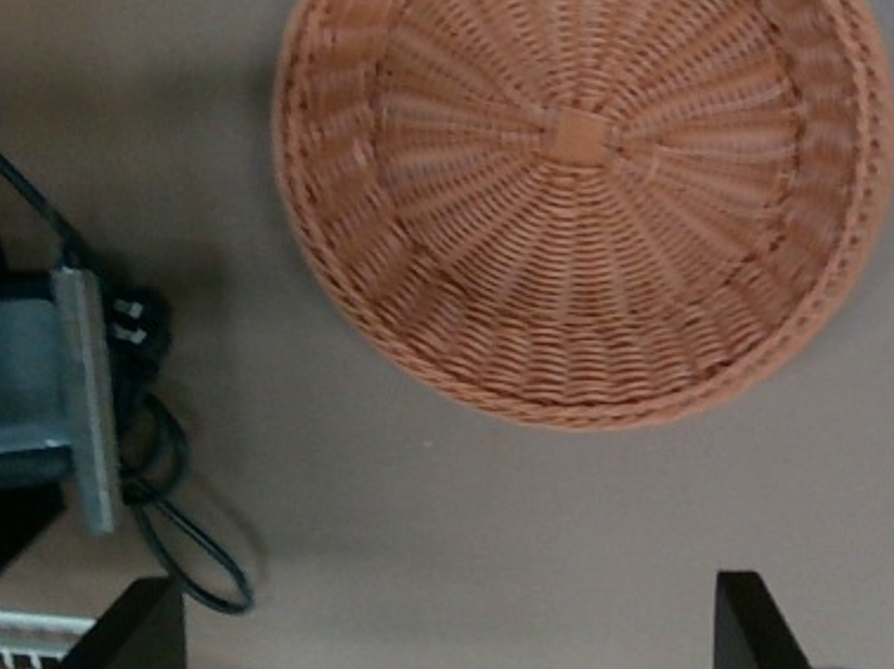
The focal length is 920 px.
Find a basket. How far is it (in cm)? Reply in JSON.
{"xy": [585, 109], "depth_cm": 46.9}
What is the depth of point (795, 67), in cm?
44.9
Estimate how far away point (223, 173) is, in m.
0.509
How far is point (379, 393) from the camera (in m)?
0.546
